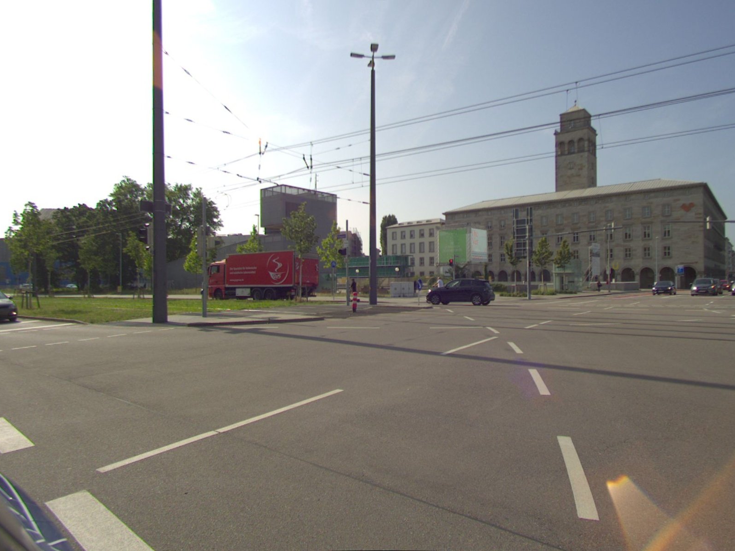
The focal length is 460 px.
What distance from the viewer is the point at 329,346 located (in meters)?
9.86

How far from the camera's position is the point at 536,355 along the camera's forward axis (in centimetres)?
835

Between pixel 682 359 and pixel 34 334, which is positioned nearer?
pixel 682 359

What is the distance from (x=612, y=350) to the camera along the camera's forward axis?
8693 mm

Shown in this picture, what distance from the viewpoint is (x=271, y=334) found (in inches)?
488

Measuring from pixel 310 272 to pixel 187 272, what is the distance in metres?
33.8

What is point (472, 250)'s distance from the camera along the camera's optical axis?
58.8 meters

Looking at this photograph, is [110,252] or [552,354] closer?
[552,354]

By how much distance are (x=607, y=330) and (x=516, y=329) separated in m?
2.26

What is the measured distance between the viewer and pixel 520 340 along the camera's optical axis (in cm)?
1035

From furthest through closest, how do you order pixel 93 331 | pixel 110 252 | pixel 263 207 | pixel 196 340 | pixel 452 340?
pixel 110 252 → pixel 263 207 → pixel 93 331 → pixel 196 340 → pixel 452 340

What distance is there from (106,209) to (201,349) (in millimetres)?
79634

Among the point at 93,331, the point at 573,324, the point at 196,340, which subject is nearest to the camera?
the point at 196,340

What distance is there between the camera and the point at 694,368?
22.4 ft

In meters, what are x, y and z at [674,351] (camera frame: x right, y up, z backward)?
(5.78, -1.39, -8.42)

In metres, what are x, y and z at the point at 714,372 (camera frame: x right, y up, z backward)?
(5.09, -1.38, -6.54)

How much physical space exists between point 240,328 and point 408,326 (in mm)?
5053

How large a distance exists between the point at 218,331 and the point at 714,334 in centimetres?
1286

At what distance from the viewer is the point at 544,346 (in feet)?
30.2

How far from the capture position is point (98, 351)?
10.4m

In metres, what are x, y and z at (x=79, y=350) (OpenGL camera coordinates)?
(-6.54, -1.65, -10.68)

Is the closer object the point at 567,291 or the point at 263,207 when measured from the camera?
the point at 567,291

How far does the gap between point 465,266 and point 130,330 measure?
49.4m
